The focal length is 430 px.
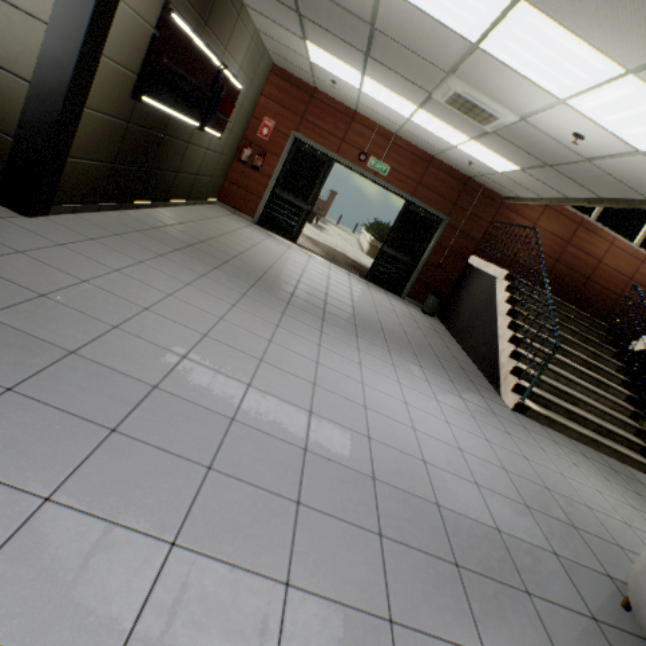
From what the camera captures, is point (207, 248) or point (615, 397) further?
point (615, 397)

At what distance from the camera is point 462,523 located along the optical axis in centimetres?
282

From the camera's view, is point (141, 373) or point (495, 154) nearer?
point (141, 373)

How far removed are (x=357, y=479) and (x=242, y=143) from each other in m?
8.87

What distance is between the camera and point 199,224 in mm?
7462

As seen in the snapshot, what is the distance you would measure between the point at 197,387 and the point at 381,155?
8.31 metres

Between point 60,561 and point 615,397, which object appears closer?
point 60,561

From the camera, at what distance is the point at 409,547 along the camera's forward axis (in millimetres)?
2380

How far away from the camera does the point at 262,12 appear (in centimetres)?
632

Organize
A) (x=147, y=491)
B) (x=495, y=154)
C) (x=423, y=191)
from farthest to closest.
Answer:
(x=423, y=191) → (x=495, y=154) → (x=147, y=491)

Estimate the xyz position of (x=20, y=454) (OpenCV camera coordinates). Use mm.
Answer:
(-1224, 534, 1892)

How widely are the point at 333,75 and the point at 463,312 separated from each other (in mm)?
5435

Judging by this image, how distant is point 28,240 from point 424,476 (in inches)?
147

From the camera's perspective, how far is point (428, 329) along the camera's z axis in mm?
8540

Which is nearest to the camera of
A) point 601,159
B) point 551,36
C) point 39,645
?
point 39,645

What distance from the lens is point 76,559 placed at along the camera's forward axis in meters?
1.60

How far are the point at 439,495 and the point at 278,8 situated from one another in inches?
248

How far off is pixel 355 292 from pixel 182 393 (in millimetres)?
5993

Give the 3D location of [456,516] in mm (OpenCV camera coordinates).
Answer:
(921, 1320, 2860)

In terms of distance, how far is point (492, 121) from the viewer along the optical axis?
5.24m

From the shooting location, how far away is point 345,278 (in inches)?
368

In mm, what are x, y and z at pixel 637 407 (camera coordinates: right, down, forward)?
(5814, 1554, 7389)

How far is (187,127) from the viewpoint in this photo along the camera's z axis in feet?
22.0
